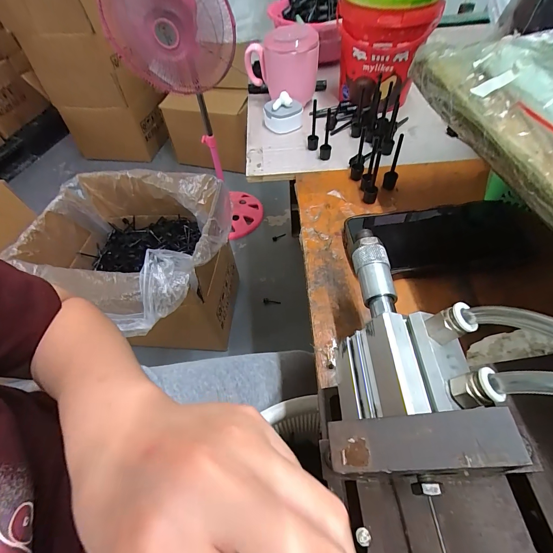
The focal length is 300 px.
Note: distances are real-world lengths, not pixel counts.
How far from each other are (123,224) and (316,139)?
0.81 meters

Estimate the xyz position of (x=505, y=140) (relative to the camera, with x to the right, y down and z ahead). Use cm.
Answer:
(13.6, -8.1, 18.1)

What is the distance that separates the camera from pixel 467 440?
114 millimetres

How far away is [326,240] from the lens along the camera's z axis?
0.32 metres

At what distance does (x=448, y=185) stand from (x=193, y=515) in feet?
1.28

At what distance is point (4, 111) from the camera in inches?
69.16

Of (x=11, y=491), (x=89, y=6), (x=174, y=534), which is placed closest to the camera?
(x=174, y=534)

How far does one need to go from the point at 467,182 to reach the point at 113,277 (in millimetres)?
652

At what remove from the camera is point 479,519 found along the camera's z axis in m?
0.15

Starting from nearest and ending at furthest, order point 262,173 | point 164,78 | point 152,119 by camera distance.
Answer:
point 262,173, point 164,78, point 152,119

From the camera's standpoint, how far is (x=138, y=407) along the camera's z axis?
0.15 metres

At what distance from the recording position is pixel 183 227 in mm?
940

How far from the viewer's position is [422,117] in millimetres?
454

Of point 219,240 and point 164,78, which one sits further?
point 164,78

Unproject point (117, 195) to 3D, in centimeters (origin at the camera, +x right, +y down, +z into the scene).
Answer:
(-48.3, -24.5, 92.5)

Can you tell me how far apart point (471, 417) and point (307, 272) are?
19.7cm

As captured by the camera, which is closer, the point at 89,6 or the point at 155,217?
the point at 155,217

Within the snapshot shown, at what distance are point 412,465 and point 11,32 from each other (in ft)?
7.48

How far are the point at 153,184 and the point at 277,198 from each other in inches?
26.89

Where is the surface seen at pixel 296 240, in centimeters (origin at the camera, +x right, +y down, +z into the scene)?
(8.2, -15.0, 127.2)

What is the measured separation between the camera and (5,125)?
1775 mm

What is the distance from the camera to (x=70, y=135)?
173.9cm

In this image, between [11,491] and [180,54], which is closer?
[11,491]
